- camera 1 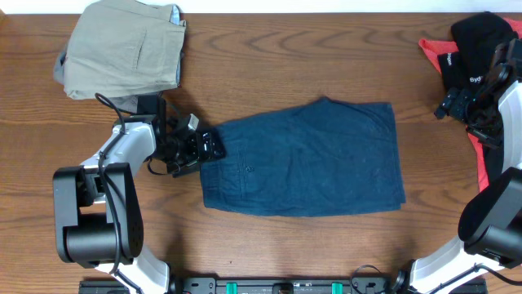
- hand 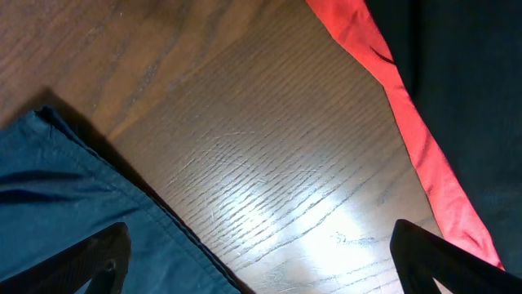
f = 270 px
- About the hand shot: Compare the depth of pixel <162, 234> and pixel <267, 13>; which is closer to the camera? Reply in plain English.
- pixel <267, 13>
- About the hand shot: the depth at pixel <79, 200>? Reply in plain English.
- Approximately 22.7 cm.
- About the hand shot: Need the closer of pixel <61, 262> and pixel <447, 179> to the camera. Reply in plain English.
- Pixel <61, 262>, it seems.
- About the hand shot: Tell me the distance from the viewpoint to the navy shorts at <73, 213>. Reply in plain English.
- It's roughly 23.1 cm from the lens.
